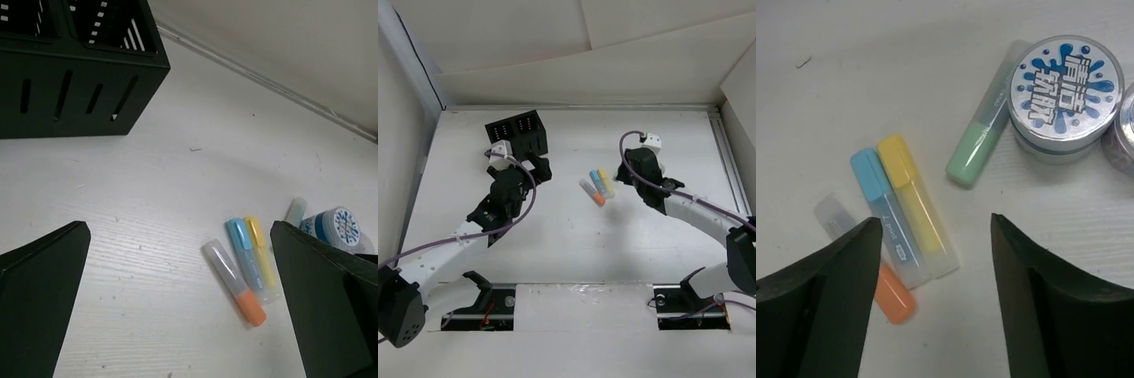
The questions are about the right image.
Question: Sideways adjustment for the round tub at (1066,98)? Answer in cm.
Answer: right 7.0

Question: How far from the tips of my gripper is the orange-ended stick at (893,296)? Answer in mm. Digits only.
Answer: 132

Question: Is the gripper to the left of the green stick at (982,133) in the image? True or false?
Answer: True

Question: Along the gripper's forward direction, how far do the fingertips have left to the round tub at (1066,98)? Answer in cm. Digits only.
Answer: 7.4

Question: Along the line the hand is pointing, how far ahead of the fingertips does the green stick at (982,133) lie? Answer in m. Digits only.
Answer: 0.107

